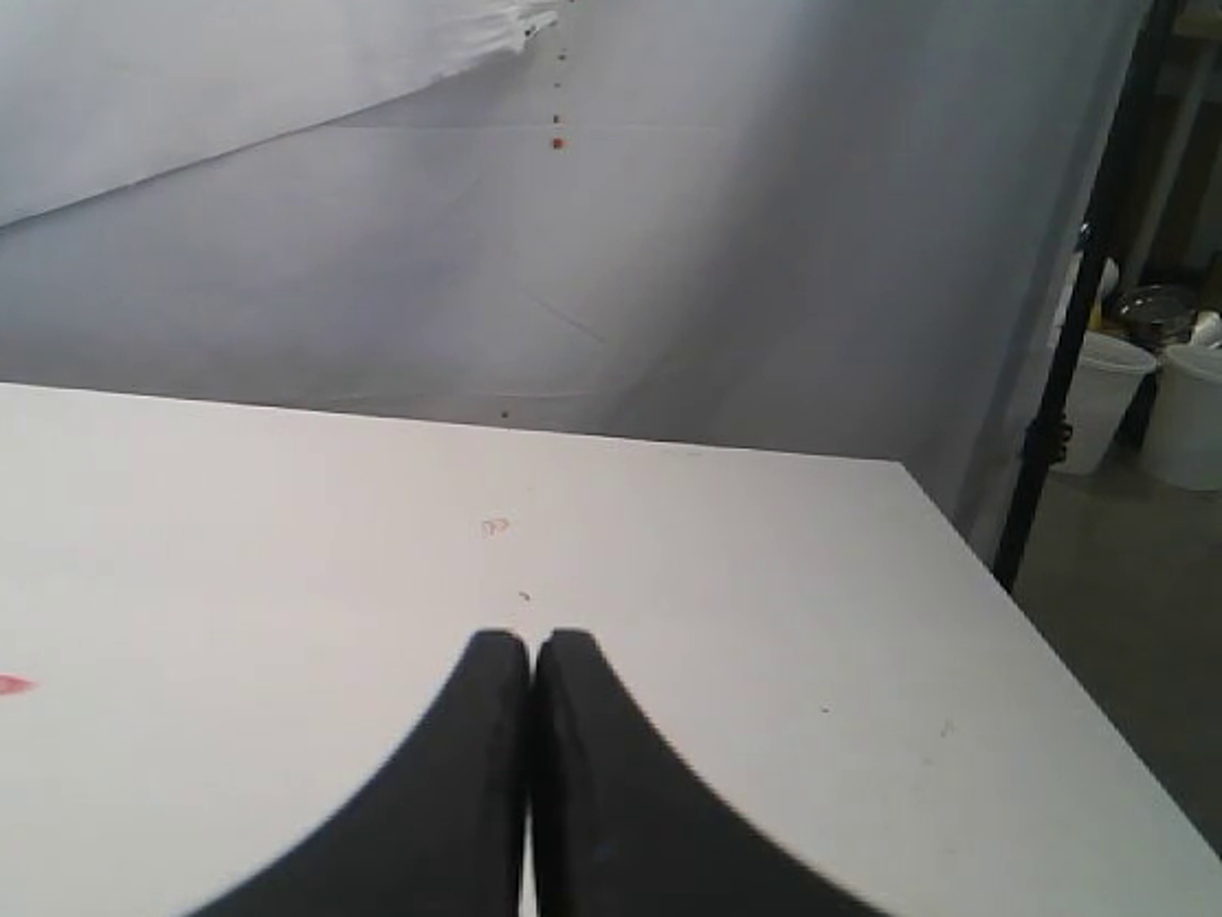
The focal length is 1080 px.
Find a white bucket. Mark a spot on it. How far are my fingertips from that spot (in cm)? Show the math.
Where the fingertips would meet: pixel (531, 766), depth ≈ 12.0 cm
White bucket: pixel (1185, 427), depth ≈ 258.2 cm
Forward = object depth − fingertip depth = 258.2 − 12.0 = 246.2 cm
Right of the fingertips ≈ 157.6 cm
Down from the fingertips ≈ -11.6 cm
Total distance = √(forward² + right² + down²) = √(246.2² + 157.6² + (-11.6)²) = 292.6 cm
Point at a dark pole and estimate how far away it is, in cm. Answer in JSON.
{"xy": [1049, 427], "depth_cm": 96.5}
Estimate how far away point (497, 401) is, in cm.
100.5
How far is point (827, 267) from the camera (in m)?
0.970
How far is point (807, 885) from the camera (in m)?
0.068
